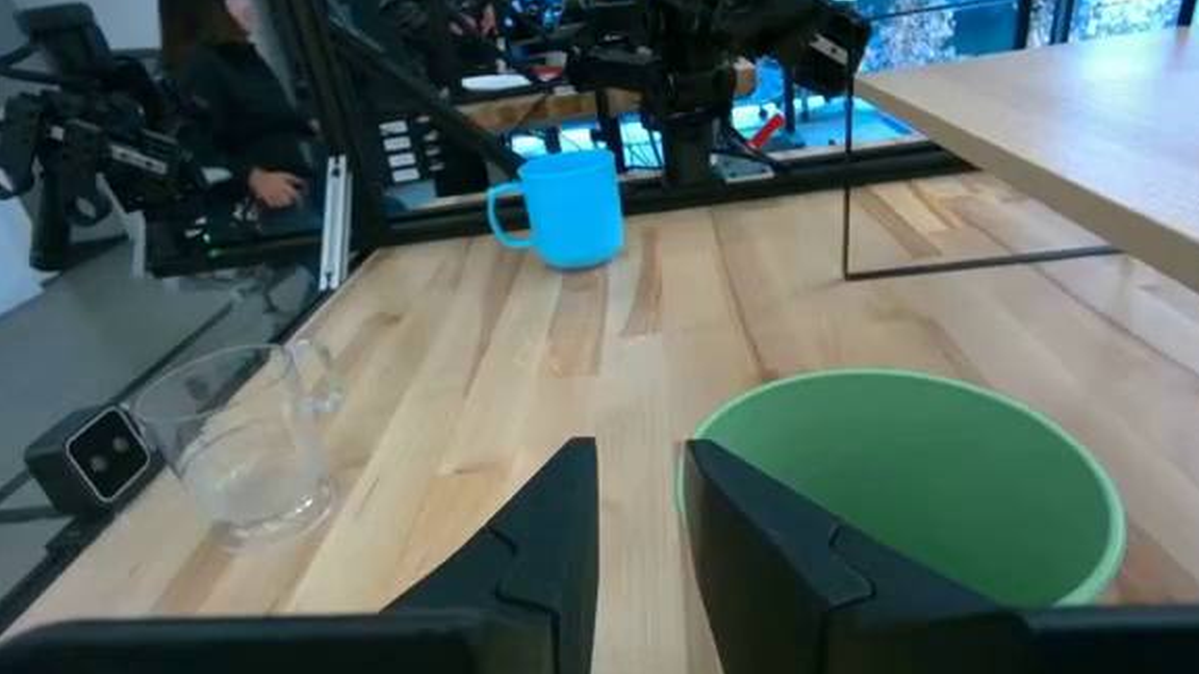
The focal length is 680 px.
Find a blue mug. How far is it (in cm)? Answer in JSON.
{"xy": [569, 184], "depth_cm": 56.5}
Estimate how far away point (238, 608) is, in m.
0.31
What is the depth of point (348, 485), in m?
0.38
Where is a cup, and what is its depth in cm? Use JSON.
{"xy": [227, 412], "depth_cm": 30.9}
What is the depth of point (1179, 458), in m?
0.30
